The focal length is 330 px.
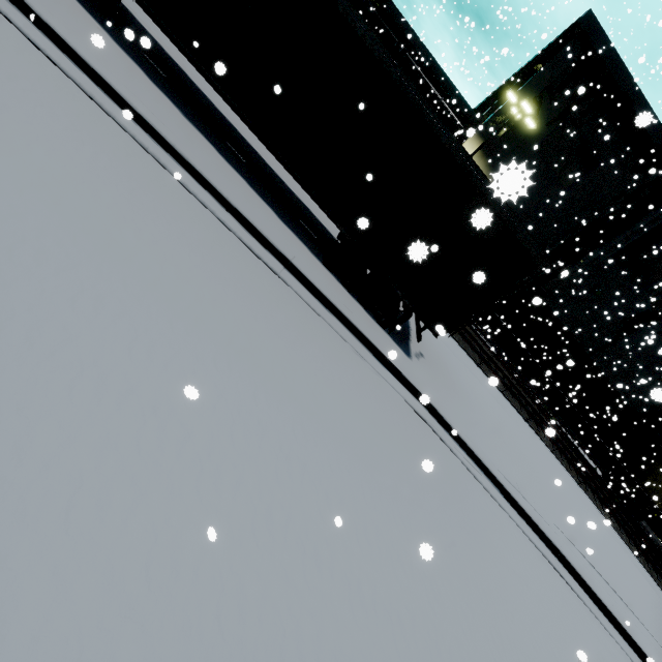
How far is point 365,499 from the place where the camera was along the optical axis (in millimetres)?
4305

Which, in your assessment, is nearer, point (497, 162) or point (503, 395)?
point (503, 395)

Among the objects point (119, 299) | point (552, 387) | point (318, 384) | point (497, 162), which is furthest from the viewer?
point (552, 387)

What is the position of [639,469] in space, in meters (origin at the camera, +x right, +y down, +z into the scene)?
(29.63, 13.25, 31.77)

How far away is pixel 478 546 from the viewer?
5.69 metres

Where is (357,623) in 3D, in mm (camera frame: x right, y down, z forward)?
(250, 2769, 3137)

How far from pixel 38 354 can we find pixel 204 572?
6.83 feet

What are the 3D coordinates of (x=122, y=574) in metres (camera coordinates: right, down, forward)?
(-1.34, 1.57, 2.13)

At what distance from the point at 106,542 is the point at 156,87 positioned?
27.8 feet

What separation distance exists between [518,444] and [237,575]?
11.5m

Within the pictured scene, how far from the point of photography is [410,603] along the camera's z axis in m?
3.76

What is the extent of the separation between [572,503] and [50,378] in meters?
15.5

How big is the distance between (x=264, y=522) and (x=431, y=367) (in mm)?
7215

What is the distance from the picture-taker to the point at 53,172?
3.79m

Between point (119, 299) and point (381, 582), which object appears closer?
point (119, 299)

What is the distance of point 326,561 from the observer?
3297mm

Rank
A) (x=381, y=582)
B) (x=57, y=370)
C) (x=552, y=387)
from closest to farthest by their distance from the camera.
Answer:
1. (x=57, y=370)
2. (x=381, y=582)
3. (x=552, y=387)

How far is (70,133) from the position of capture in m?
4.44

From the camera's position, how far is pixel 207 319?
4188mm

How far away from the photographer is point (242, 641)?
93.7 inches

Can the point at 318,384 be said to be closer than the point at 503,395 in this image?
Yes

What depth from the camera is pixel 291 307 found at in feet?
19.6

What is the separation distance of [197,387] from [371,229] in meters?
5.39
